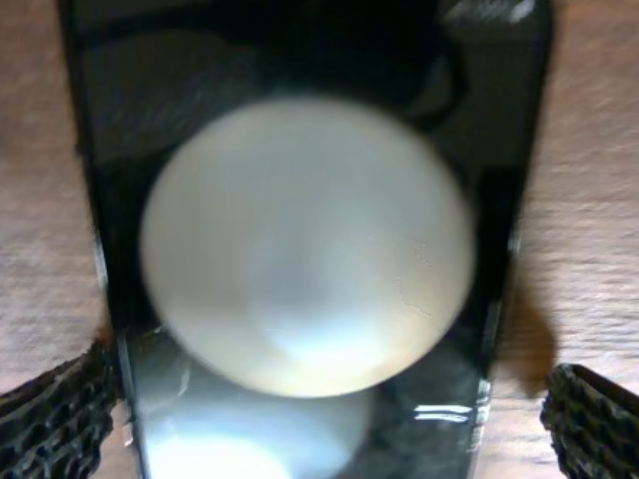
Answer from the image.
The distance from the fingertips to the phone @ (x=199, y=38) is 3 inches.
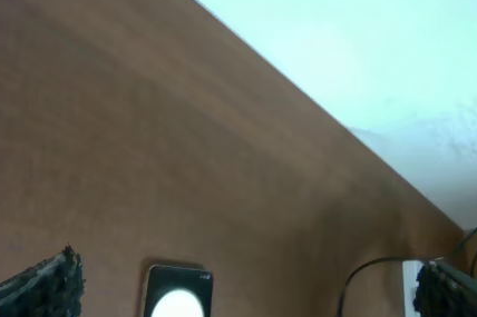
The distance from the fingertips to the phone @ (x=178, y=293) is 10 inches.
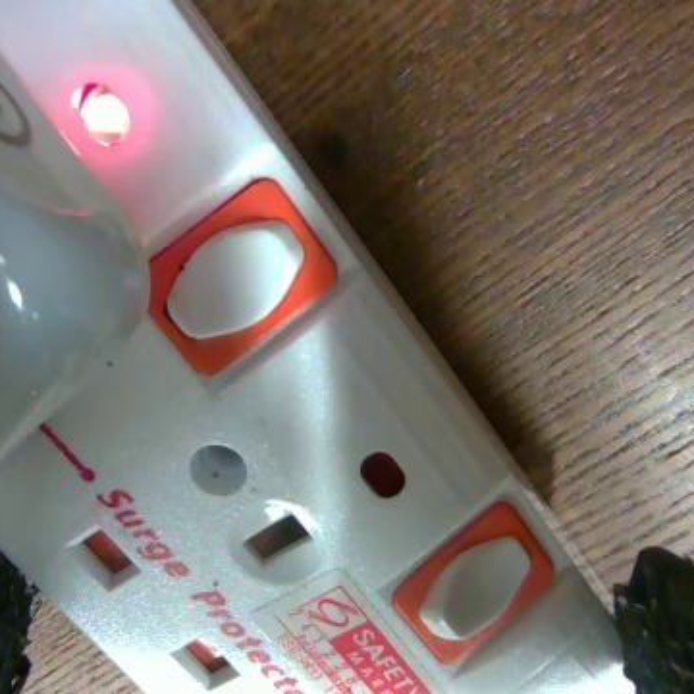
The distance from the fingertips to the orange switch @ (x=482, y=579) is 1 inch.
